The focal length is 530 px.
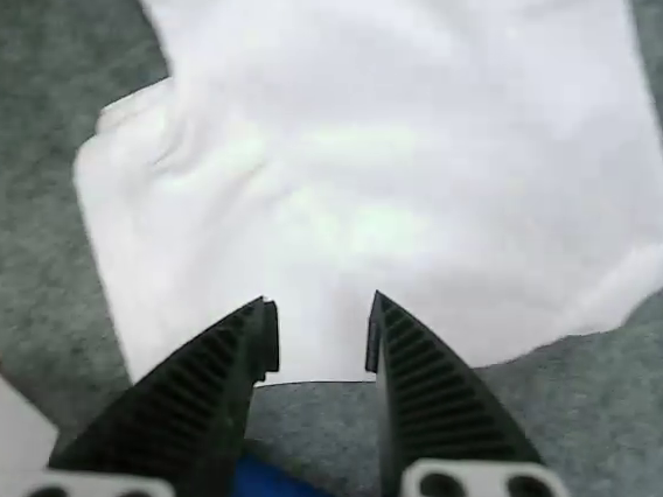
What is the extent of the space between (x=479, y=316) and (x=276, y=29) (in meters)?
0.141

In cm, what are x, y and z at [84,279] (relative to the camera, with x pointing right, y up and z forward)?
(-8.7, -1.1, 18.4)

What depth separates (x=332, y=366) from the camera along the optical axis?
223 mm

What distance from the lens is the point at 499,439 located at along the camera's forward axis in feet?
0.292

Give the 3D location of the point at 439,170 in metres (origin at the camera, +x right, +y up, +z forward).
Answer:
(0.041, 0.029, 0.201)

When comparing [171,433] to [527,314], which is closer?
[171,433]

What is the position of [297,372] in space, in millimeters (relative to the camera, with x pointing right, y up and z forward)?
(-14, -52, 221)

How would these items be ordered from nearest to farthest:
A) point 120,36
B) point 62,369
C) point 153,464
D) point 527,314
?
point 153,464 < point 120,36 < point 62,369 < point 527,314

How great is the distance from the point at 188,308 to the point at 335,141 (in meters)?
0.083

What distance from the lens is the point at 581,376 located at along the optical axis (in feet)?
0.824

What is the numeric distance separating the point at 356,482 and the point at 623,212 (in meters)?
0.167

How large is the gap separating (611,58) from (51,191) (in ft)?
0.667

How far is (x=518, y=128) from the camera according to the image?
201 millimetres

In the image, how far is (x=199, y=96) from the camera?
0.174 meters

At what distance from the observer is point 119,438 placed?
8.5 centimetres

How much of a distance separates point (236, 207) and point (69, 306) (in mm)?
69

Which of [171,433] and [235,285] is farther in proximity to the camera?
[235,285]

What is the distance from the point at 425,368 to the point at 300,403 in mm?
132

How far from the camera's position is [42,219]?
0.176 meters

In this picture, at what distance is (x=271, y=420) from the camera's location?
0.746 feet

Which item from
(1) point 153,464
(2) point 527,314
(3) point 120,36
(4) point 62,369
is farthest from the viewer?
(2) point 527,314

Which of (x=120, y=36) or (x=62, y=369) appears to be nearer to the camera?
(x=120, y=36)

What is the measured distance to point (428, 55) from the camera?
0.608 feet
